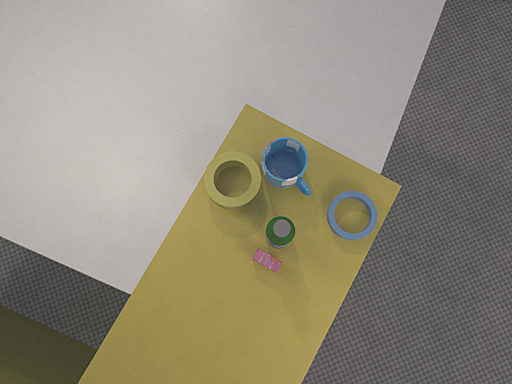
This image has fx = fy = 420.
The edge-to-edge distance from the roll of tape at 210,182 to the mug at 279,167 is 8 mm.
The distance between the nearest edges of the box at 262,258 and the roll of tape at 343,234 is 122 mm.
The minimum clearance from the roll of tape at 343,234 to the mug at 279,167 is 47 mm.
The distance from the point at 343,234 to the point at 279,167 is 192 mm.
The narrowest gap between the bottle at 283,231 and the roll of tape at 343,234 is 79 mm.
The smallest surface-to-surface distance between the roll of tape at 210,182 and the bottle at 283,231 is 59 mm.
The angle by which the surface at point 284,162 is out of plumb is 90 degrees.
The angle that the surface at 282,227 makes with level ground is 0 degrees.
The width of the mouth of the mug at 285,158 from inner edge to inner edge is 80 mm.
